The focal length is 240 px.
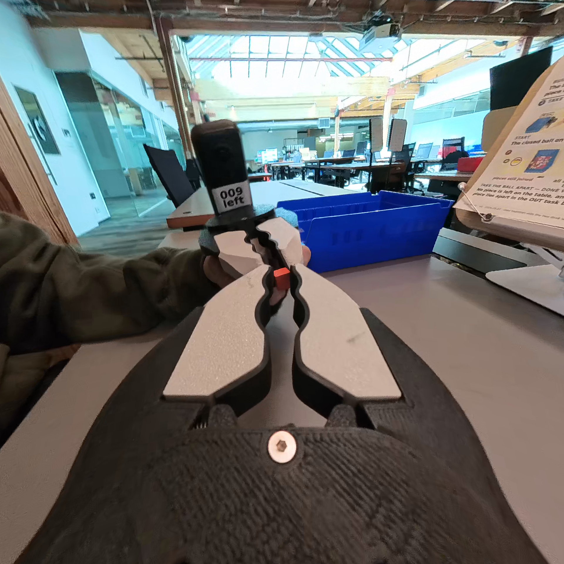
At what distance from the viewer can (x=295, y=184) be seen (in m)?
1.472

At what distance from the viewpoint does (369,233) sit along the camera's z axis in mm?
412

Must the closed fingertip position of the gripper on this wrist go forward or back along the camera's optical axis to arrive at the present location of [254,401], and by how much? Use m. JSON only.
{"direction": "back", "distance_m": 0.069}

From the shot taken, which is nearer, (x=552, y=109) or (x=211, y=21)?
(x=552, y=109)

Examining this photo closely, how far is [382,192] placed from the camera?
60.2 cm

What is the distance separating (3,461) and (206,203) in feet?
3.145

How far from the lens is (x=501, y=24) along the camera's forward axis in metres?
4.558

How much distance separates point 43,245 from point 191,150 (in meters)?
5.322

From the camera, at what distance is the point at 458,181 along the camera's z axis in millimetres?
1758

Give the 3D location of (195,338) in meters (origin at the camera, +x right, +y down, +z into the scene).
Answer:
(-0.029, 0.019, 0.080)

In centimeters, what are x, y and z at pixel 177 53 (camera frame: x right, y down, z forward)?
(-192.1, -419.4, 434.0)

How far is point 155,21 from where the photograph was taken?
3725mm

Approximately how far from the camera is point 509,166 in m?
0.309

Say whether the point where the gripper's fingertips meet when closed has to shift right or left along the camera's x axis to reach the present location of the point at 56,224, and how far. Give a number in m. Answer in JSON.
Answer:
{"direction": "left", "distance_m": 0.699}

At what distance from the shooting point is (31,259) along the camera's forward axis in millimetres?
290

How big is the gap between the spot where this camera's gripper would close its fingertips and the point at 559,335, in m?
0.331

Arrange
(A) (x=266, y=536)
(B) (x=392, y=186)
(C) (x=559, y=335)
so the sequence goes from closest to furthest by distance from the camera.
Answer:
(A) (x=266, y=536) < (C) (x=559, y=335) < (B) (x=392, y=186)

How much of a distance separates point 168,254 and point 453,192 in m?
2.160

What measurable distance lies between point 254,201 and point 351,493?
102.2 cm

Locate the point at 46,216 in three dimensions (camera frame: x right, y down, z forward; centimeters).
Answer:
(-69.3, -19.3, 69.7)

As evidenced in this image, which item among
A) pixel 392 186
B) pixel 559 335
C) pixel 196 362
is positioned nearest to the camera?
pixel 196 362

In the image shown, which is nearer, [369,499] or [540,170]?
[369,499]

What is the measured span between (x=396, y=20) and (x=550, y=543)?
21.078 ft

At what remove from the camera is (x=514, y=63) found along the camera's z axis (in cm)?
128.9

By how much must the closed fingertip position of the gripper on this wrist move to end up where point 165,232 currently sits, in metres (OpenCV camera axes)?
(-1.808, -0.763, 3.519)

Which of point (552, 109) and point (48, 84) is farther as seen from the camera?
point (48, 84)

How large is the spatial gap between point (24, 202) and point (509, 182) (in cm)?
103.1
